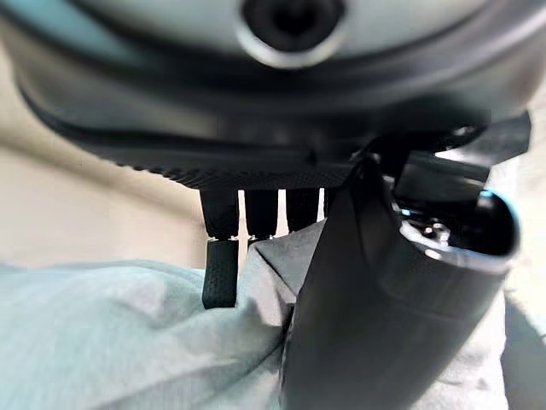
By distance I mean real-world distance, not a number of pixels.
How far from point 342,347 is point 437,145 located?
0.062 m

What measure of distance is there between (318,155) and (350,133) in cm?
1.0

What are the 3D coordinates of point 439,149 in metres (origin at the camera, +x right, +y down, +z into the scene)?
(0.038, -0.016, 0.065)

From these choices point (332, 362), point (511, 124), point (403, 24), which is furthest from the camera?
point (332, 362)

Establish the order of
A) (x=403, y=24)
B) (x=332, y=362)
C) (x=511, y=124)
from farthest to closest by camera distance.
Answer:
(x=332, y=362) > (x=511, y=124) > (x=403, y=24)

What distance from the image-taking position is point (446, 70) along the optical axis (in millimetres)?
48

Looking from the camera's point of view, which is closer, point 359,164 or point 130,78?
point 130,78

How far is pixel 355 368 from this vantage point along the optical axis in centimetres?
8.0

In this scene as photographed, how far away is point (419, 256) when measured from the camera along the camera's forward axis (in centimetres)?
5.9

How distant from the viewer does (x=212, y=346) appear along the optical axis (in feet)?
0.332

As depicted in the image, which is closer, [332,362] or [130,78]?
[130,78]

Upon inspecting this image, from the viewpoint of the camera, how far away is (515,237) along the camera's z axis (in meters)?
0.066

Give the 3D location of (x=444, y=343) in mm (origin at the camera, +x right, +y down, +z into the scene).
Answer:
(42, 34, 68)

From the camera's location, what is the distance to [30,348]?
10.2 centimetres

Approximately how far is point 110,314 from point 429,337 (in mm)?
126

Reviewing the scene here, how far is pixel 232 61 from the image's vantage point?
0.045m

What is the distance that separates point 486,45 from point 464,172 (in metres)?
0.029

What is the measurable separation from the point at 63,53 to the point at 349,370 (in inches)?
4.06

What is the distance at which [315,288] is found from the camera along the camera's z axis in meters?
0.089

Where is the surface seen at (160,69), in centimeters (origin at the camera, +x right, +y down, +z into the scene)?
(-2.3, -2.7, 4.7)

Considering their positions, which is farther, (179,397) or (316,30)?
(179,397)

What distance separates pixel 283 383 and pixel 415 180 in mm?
90

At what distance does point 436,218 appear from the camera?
69 mm
